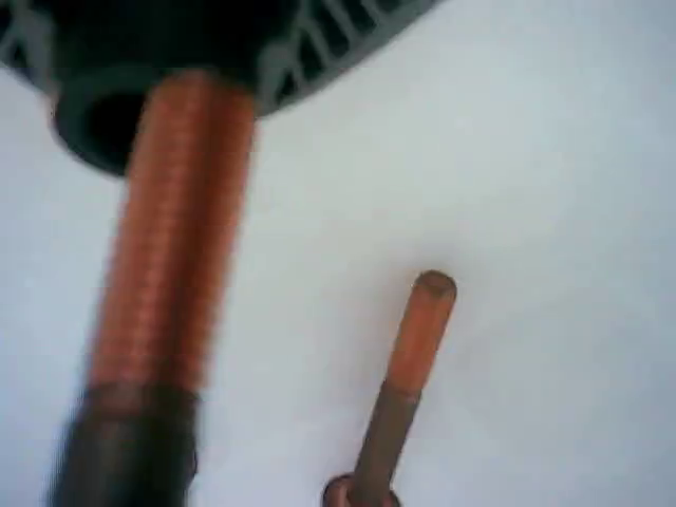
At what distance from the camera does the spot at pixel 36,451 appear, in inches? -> About 7.0 in
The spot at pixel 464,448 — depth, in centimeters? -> About 18.7 cm
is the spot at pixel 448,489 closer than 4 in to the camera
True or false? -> False
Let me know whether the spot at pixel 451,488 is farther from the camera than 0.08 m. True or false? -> True
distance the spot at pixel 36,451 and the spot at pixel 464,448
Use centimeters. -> About 16.3 cm
